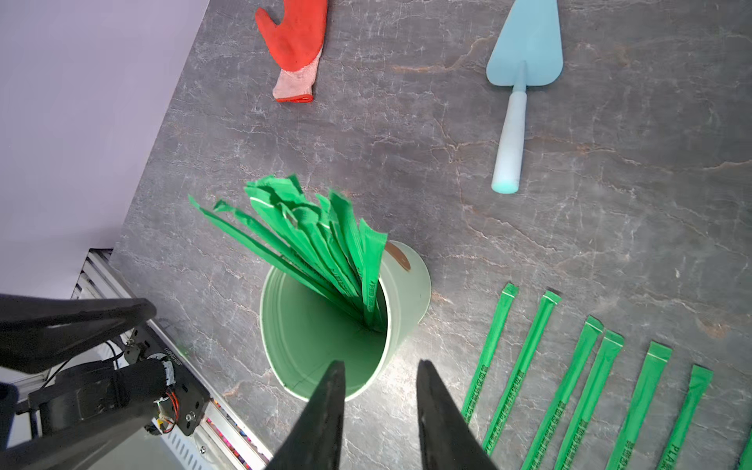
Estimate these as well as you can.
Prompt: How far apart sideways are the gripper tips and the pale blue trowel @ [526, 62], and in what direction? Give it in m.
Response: 0.157 m to the right

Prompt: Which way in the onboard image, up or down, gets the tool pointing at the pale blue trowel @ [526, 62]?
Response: Up

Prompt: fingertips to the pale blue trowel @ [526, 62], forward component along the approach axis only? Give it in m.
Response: Approx. 0.267 m

